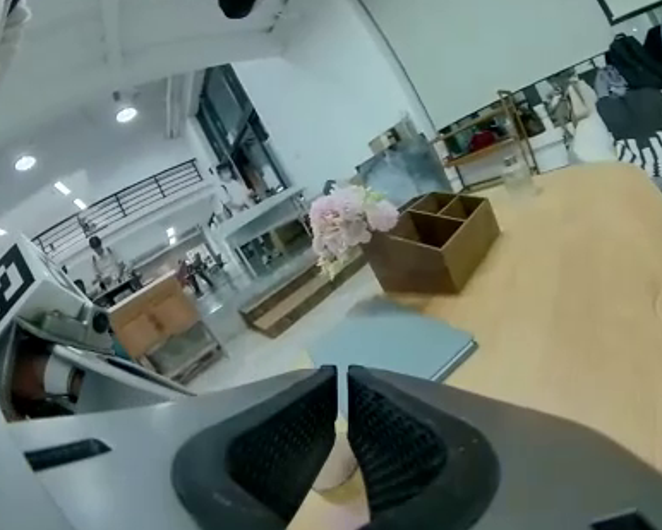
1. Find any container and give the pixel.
(335, 465)
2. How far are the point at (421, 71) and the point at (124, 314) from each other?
3.20m.
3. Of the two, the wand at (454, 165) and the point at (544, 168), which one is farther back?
I'd need a view that shows the wand, and this one doesn't.
